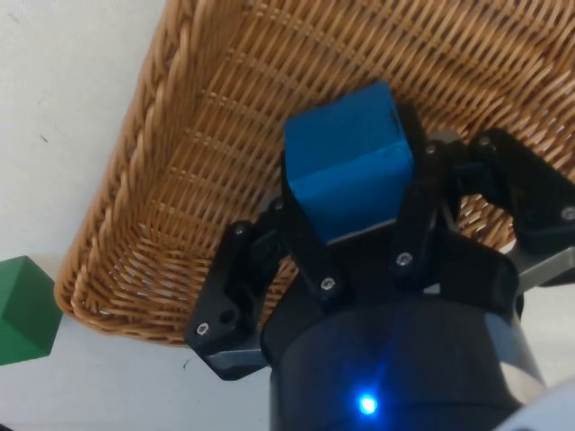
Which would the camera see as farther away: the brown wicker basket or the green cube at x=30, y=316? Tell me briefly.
The farther one is the green cube.
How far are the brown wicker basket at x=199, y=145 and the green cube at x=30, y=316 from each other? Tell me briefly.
Looks like 17.5 centimetres.
